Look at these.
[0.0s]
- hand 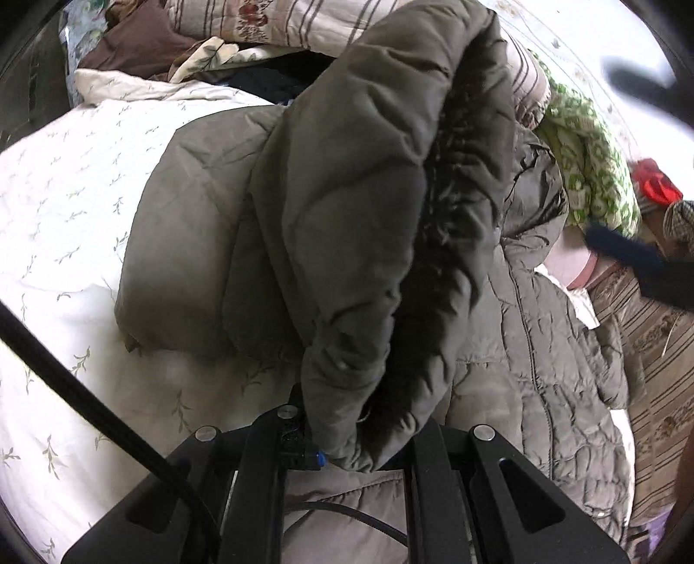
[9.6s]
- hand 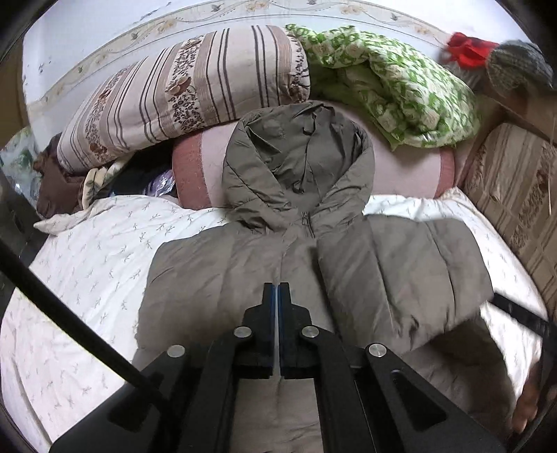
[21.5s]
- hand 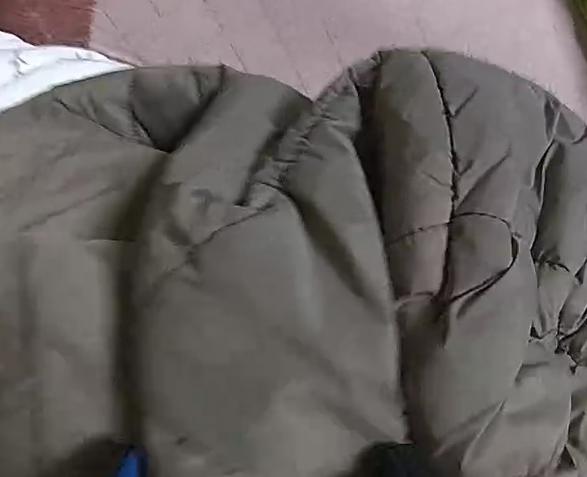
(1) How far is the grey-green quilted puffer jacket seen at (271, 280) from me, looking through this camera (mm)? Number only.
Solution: 126
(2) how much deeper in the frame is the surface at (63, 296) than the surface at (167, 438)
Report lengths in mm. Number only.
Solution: 21
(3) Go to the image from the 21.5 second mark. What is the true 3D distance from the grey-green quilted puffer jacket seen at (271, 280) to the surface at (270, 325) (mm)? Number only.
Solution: 11
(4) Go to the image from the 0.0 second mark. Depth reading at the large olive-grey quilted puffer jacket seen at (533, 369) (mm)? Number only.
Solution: 228
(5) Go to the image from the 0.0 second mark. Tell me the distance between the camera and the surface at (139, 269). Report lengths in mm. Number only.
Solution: 89
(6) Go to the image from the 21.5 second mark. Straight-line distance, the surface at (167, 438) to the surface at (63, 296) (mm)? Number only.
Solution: 50
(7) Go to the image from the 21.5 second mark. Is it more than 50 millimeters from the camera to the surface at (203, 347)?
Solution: Yep.
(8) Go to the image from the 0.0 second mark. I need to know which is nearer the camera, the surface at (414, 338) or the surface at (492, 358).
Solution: surface at (414, 338)
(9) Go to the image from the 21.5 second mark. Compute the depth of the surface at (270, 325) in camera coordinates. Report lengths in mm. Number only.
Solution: 121
